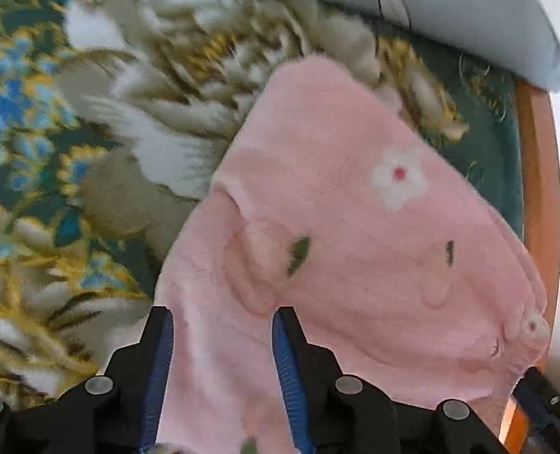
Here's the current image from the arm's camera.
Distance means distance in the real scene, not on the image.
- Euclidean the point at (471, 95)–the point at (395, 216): 26 cm
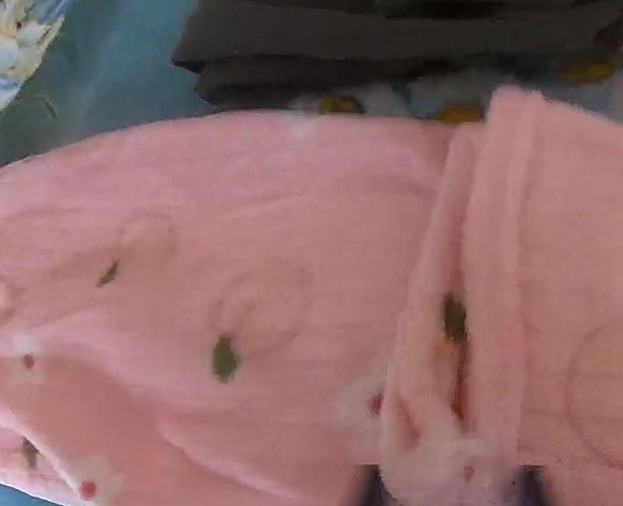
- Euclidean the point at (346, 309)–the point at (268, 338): 3 cm
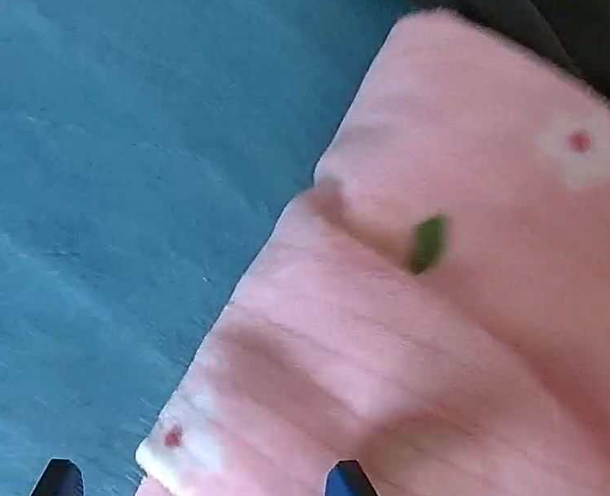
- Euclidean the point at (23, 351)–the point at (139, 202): 8 cm
